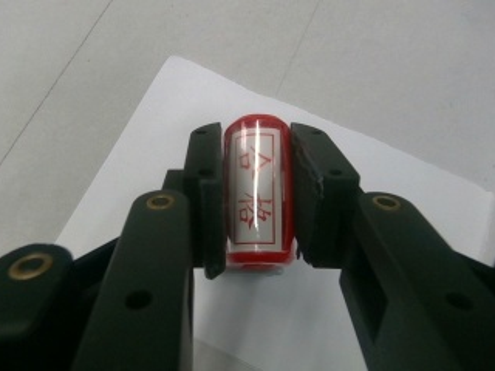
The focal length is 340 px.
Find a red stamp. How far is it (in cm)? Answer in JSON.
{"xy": [257, 189], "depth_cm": 10.3}
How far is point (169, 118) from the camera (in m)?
0.145
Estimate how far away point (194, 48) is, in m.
0.155
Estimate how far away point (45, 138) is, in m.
0.141
